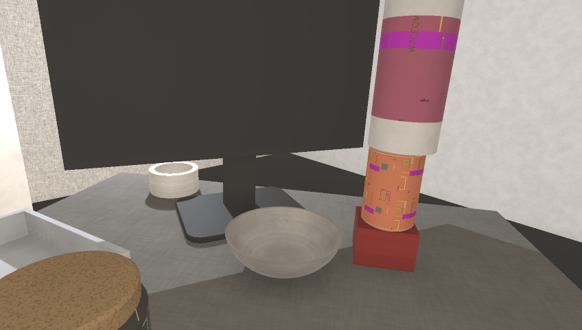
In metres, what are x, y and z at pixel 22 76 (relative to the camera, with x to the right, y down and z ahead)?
(-1.729, -0.569, 2.093)

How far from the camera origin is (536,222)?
228.8 centimetres

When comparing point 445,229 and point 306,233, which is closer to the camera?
point 306,233

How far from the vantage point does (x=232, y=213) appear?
573 millimetres

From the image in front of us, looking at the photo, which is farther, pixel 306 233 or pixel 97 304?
pixel 306 233

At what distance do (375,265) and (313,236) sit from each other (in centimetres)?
9.9

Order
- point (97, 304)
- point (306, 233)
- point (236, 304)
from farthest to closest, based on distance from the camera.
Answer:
point (306, 233) > point (236, 304) > point (97, 304)

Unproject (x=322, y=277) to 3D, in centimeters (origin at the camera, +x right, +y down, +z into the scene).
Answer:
(4.1, 14.8, 42.7)

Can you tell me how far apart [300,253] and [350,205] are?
0.707 ft

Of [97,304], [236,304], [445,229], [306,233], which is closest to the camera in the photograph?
[97,304]

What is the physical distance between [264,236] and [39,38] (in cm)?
244.6

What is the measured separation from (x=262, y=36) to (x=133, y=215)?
1.239ft

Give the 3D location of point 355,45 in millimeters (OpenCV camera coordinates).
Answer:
(119, -222, 601)

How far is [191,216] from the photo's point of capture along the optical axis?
1.814 ft

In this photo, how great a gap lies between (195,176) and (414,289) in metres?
0.460

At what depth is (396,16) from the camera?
36.6 centimetres

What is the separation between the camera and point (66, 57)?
1.378 ft

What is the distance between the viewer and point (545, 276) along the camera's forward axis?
45.5 cm

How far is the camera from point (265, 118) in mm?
564

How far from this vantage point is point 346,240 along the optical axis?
0.523 metres

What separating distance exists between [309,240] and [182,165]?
14.50 inches

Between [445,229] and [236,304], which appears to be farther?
[445,229]

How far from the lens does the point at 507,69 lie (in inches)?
88.67
